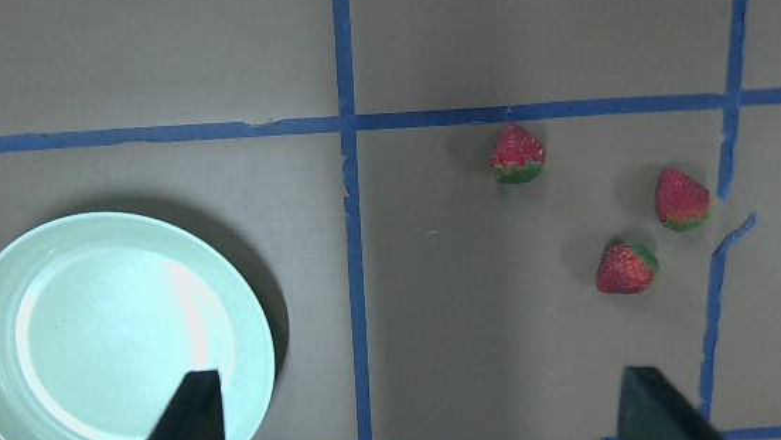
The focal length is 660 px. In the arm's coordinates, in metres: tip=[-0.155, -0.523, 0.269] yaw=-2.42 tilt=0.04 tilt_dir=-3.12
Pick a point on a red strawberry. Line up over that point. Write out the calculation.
Red strawberry: pixel (519, 156)
Spot straight below the gripper: (387, 190)
Error right in the picture ≈ 0.076 m
Error up in the picture ≈ 0.023 m
Picture right, in the arm's axes = (cos(yaw), sin(yaw)) = (cos(-2.42), sin(-2.42)) = (-0.751, -0.661)
Picture up, in the arm's axes = (-sin(yaw), cos(yaw)) = (0.661, -0.751)
Move = error right · picture right + error up · picture up = 0.076 · (-0.751, -0.661) + 0.023 · (0.661, -0.751) = (-0.042, -0.068) m
Target = tip + move = (-0.155, -0.523) + (-0.042, -0.068) = (-0.197, -0.591) m
Distance to move = √((-0.042)² + (-0.068)²) = 0.080 m
Lined up before moving (within 0.02 m)? 0.080 ≥ 0.02, so no
